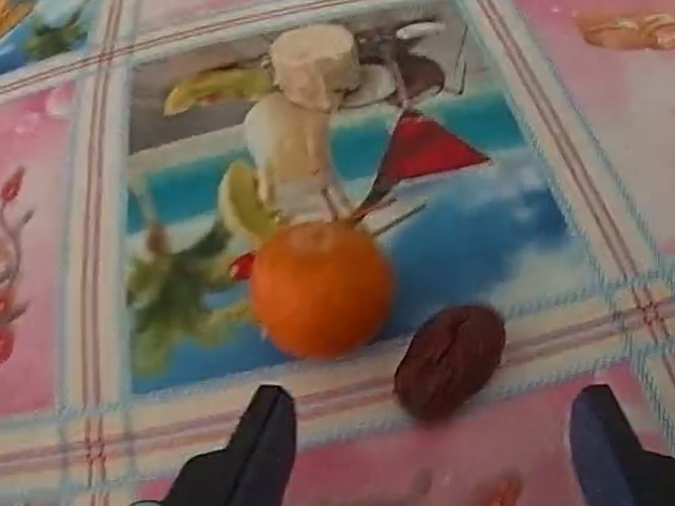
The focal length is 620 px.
**Question:** Splitting the image with a vertical line between the orange near [320, 289] and the dark red date, is the dark red date in the right or left part?
**Answer:** right

**Question:** If the orange near [320, 289] were moved to the other side of the dark red date, which way would it travel in the picture, left or right?
**Answer:** right

